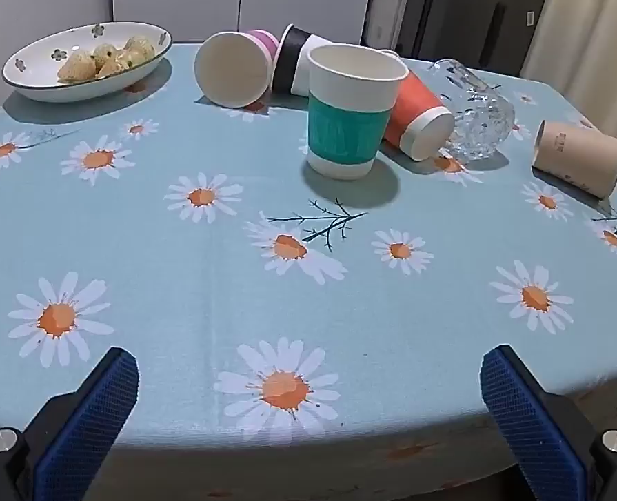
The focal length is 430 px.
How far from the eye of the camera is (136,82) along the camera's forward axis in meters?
0.422

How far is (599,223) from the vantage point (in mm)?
349

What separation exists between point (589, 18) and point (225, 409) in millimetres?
1337

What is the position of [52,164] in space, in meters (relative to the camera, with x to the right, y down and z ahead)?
(-0.215, -0.070, 0.307)

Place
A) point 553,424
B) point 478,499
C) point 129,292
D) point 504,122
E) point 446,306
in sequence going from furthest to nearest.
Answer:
point 478,499 → point 504,122 → point 446,306 → point 129,292 → point 553,424

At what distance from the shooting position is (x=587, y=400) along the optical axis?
0.237m

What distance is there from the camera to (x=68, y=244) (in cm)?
25.2

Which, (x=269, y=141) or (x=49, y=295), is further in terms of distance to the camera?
(x=269, y=141)

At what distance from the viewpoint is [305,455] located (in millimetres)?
199

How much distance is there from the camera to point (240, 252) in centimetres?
26.9

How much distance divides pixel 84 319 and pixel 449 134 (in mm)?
330

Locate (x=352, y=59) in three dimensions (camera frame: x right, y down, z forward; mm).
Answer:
(35, -153, 317)

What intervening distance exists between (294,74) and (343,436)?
1.089 feet

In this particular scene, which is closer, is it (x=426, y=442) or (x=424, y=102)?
(x=426, y=442)

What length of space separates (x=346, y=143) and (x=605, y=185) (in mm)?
273

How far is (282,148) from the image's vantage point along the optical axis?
0.357m

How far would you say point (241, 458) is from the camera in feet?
0.619

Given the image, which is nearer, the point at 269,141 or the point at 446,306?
the point at 446,306

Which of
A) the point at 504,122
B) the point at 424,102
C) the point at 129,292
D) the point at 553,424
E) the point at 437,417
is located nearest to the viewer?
the point at 553,424

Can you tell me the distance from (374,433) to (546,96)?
2.026 feet

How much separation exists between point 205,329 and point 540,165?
356 mm

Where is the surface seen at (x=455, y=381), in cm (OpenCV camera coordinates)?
(8.1, 7.4, 22.0)

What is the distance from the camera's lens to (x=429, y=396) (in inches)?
8.37
